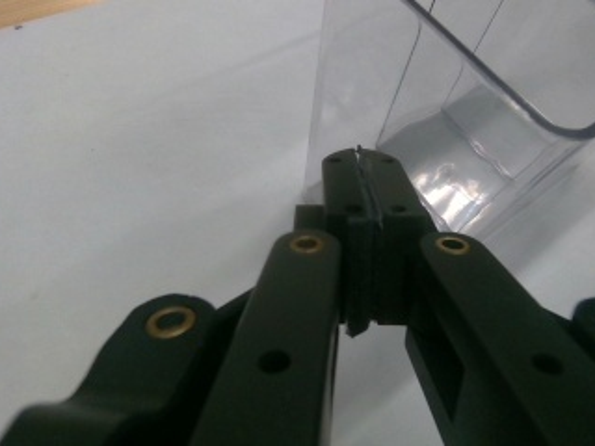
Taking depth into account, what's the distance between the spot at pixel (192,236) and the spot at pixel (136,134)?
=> 5.3 cm.
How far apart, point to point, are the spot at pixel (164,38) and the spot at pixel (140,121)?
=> 5.1 cm.
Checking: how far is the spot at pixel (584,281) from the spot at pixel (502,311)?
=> 12.5 cm.
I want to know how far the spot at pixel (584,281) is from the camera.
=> 15.3 cm.
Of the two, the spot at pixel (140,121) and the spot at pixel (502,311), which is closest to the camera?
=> The spot at pixel (502,311).
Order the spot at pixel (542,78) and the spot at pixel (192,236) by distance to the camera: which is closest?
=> The spot at pixel (192,236).
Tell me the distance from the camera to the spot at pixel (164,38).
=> 19.8 cm.
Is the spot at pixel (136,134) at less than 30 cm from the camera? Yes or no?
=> Yes.
